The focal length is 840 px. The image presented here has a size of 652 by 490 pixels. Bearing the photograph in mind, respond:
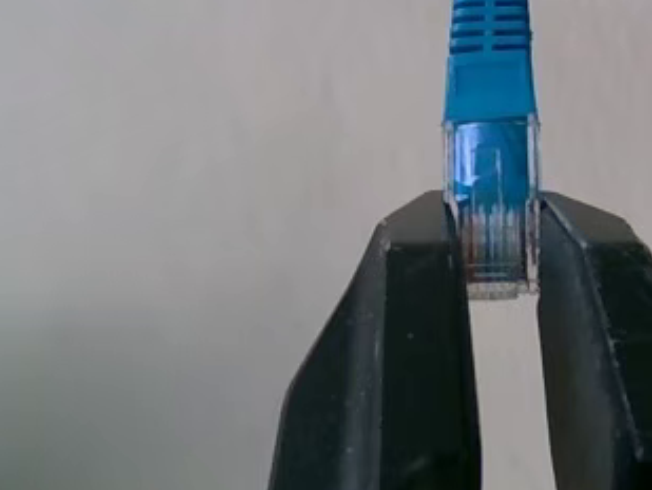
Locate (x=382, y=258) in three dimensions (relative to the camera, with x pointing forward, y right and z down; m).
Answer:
(0.079, 0.005, 0.001)

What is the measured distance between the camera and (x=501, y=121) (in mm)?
97

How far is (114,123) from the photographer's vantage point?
0.18 meters

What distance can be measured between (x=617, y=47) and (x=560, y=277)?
139 millimetres

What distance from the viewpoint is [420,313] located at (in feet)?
0.23

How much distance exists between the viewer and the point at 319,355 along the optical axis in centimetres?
7.2

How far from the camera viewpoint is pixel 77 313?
154 mm

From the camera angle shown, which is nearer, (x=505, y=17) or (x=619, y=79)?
(x=505, y=17)

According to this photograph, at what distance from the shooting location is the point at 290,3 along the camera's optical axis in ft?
0.65

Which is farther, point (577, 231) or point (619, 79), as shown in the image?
point (619, 79)

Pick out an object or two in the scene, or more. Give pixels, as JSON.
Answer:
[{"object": "clear plastic plug", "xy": [488, 212]}]

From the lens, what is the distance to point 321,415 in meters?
0.07

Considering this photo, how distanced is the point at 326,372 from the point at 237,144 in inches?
4.40

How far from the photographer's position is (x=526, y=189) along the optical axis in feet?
0.31

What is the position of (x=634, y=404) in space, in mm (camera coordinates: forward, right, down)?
(64, 24, 13)

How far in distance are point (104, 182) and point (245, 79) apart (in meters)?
0.04

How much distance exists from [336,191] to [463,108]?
0.08 m
